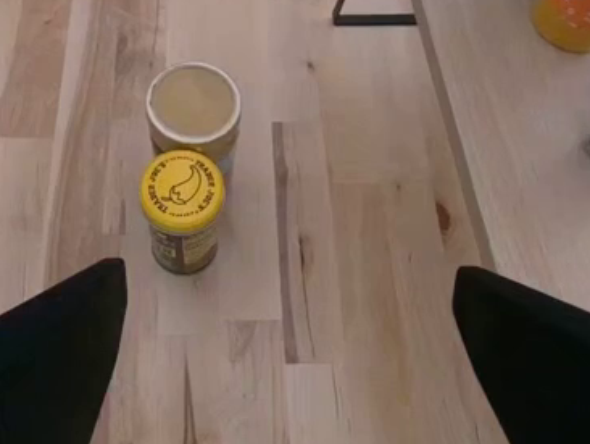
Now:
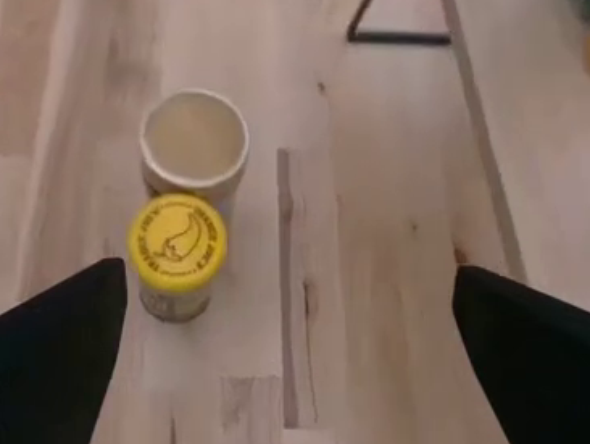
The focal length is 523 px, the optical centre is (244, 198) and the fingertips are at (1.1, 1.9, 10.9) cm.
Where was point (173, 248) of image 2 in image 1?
[178, 193]
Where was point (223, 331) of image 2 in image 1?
[227, 282]
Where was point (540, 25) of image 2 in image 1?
out of view
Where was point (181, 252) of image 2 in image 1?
[185, 197]
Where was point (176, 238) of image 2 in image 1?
[180, 185]
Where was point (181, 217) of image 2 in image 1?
[184, 168]
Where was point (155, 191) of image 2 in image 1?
[161, 150]
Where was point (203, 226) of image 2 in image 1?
[203, 175]
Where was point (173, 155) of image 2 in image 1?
[175, 117]
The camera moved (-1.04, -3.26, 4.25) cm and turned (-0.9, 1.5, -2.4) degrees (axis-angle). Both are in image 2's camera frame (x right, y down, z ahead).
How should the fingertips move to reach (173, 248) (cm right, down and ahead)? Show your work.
Same point in image 1: (178, 193)
Lens distortion: small
Without the rotation = (178, 193) rotated by (0.9, -1.5, 2.4) degrees = (164, 182)
Shift in y = 182 - 248 = -66 px
Pixels from centre = 182 - 198 = -16 px
Depth = (focal length × move down - pixels from centre × move ahead) / shift = (523 × (-3.26) - (-16) × 4.25) / (-66) = (-1704.98 - (-68)) / (-66) = -1636.98 / (-66) = 24.8 cm
Right of the camera = (x - centre x) × depth / focal length = (173 - 244) × 24.8 / 523 = -3.4 cm
Down from the camera = (y - centre y) × depth / focal length = (248 - 198) × 24.8 / 523 = 2.4 cm
From the fingertips = (right, down, depth) - fingertips = (-3.4, 2.4, 24.8) - (1.1, 1.9, 10.9) = (-4.5, 0.5, 13.9) cm
Between the fingers? no
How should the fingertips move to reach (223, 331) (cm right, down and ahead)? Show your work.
Same point in image 1: (227, 282)
Lens distortion: small
Without the rotation = (227, 282) rotated by (0.9, -1.5, 2.4) degrees = (210, 273)
Shift in y = 273 - 331 = -58 px
Pixels from centre = 273 - 198 = 75 px
Depth = (focal length × move down - pixels from centre × move ahead) / shift = (523 × (-3.26) - 75 × 4.25) / (-58) = (-1704.98 - 318.75) / (-58) = -2023.73 / (-58) = 34.9 cm
Right of the camera = (x - centre x) × depth / focal length = (223 - 244) × 34.9 / 523 = -1.4 cm
Down from the camera = (y - centre y) × depth / focal length = (331 - 198) × 34.9 / 523 = 8.9 cm
From the fingertips = (right, down, depth) - fingertips = (-1.4, 8.9, 34.9) - (1.1, 1.9, 10.9) = (-2.5, 7.0, 24.0) cm
Between the fingers? no
